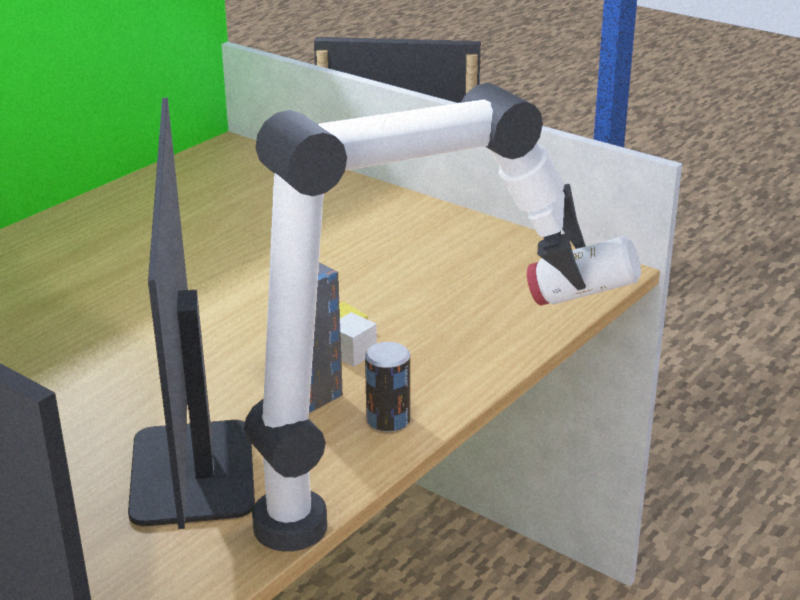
Relative to the camera, is the jar seen at (x=593, y=269) nearer than the cube seen at (x=356, y=338)? True or false? true
Which one's further back, the spot at (x=134, y=318) or the monitor seen at (x=182, y=383)? Tell me briefly. That's the spot at (x=134, y=318).
How far is the monitor seen at (x=182, y=383) away from the cube seen at (x=356, y=338)? Tell me briefly. They're about 0.42 meters apart.
In this picture, how far from the camera is the spot at (x=397, y=394)? Tell me briefly. Approximately 1.81 meters.
Does the can seen at (x=387, y=386) sit beyond the 3 meters mark from the camera? True or false? false
Estimate the camera's range to the spot at (x=270, y=322). Tell me briefly. I'd say 1.50 meters.
